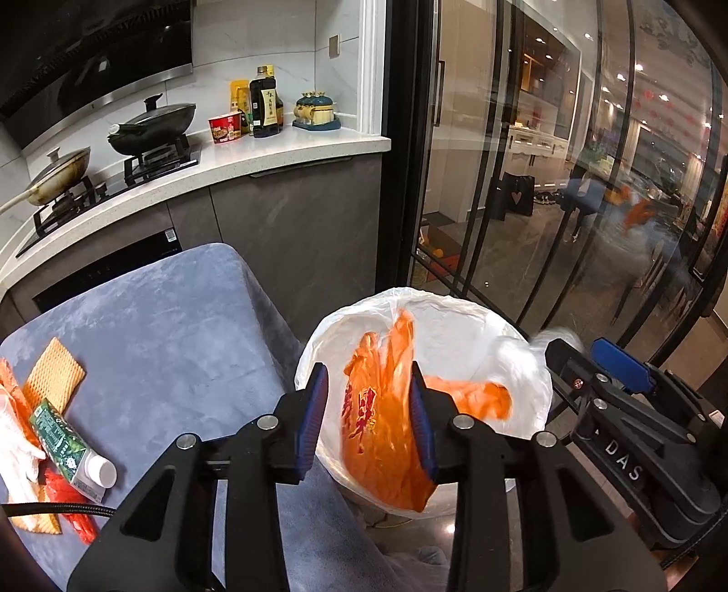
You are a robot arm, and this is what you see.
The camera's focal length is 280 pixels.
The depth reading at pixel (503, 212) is 56.3 cm.
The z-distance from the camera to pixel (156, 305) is 30.6 cm.
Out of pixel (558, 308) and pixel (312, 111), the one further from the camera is pixel (312, 111).
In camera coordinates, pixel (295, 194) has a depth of 72.1 cm.
